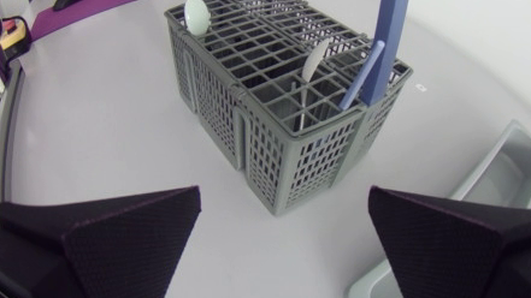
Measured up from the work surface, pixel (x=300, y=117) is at 0.119 m.
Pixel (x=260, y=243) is 0.000 m above the work surface.
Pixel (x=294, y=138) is 0.120 m above the work surface.
